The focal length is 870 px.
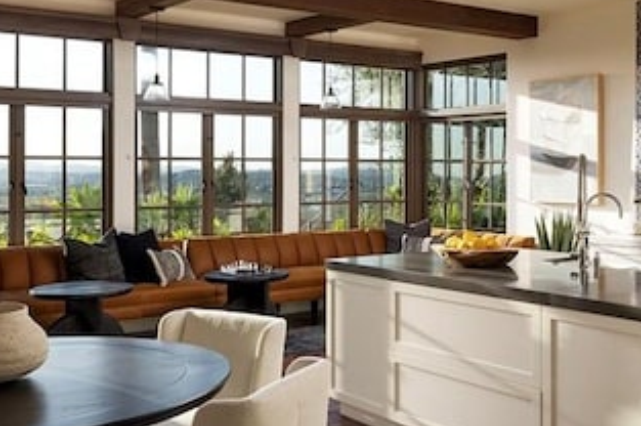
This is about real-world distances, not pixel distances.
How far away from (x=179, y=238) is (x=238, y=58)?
185 centimetres

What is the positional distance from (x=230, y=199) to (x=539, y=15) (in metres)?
3.37

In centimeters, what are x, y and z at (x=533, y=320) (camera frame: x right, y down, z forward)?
(84, 43, 339)

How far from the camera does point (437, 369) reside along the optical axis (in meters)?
3.92

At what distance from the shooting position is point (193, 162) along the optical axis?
8337mm

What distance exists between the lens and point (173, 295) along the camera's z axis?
7241mm

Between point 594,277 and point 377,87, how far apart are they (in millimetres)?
5949

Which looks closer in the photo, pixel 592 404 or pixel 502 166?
pixel 592 404

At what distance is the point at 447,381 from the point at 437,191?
18.2 feet

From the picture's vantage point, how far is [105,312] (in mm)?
6912

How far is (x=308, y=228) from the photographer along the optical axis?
8.98m

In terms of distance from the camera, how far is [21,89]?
7536 mm

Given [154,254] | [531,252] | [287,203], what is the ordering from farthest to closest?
[287,203], [154,254], [531,252]

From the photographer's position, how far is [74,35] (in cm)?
761

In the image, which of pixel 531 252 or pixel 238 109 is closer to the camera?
pixel 531 252

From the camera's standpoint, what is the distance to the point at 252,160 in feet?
28.3

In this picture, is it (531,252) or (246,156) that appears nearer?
(531,252)

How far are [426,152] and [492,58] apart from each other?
1485mm

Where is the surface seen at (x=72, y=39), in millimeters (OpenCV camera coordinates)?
(-2070, -1476, 7736)

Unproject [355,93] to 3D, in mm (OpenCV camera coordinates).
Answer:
(374, -1265, 9188)

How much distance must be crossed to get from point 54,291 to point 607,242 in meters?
3.93

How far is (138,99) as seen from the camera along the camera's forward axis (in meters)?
7.97

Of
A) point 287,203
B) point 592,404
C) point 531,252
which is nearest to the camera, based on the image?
point 592,404
